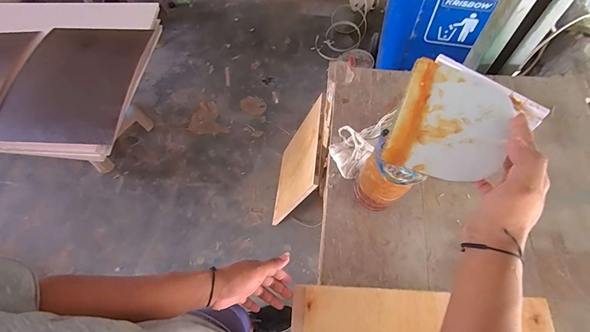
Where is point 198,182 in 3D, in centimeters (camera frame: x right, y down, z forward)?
(-48.2, 8.4, 159.6)

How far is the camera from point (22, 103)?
1.09 m

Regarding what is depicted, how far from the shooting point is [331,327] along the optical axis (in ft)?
1.68

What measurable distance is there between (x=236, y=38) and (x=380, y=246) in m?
1.84

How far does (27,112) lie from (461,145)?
1316 mm

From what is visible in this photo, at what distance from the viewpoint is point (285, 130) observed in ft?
5.63

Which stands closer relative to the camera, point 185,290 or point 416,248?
point 185,290

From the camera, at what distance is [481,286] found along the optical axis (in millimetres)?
270

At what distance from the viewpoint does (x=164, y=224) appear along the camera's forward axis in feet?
4.77

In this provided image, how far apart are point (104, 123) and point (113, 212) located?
68.7cm

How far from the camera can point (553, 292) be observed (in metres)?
0.57

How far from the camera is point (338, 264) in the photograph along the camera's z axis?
1.957ft

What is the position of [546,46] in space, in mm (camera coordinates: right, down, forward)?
(981, -464, 1216)

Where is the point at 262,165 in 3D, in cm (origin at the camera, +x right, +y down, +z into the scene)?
(-16.3, -0.1, 161.4)

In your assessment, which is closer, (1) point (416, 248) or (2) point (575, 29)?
(1) point (416, 248)

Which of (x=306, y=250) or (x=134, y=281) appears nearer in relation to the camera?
(x=134, y=281)

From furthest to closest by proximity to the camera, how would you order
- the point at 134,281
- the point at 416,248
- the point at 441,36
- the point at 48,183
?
1. the point at 48,183
2. the point at 441,36
3. the point at 416,248
4. the point at 134,281

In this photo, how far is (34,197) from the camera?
5.169ft

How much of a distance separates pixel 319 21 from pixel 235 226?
143.8cm

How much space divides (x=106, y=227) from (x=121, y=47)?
0.83 metres

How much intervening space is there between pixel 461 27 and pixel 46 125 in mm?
1484

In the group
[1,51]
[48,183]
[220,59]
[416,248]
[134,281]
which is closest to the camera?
[134,281]

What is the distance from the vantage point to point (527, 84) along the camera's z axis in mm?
786
